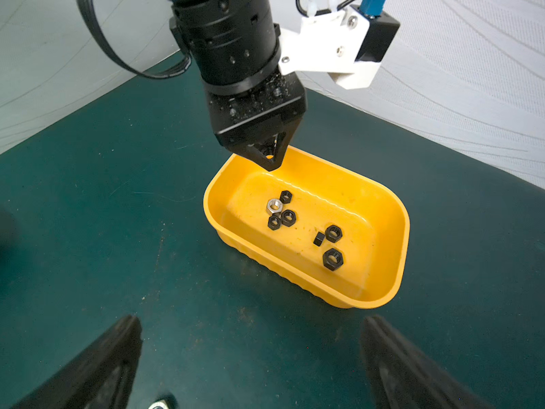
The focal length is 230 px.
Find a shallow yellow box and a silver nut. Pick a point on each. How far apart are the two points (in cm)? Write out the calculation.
Shallow yellow box: at (336, 196), depth: about 36.2 cm
Silver nut: at (275, 205), depth: about 36.9 cm
Gap across the image: about 9.6 cm
Depth gap = 36.9 - 36.2 = 0.7 cm
Distance = sqrt(gap across the image^2 + depth gap^2) = sqrt(9.6^2 + 0.7^2) = 9.6 cm
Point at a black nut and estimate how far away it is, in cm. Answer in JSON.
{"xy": [333, 260], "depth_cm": 32.3}
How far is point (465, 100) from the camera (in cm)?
40.5
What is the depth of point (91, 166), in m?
0.411
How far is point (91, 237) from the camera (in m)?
0.336
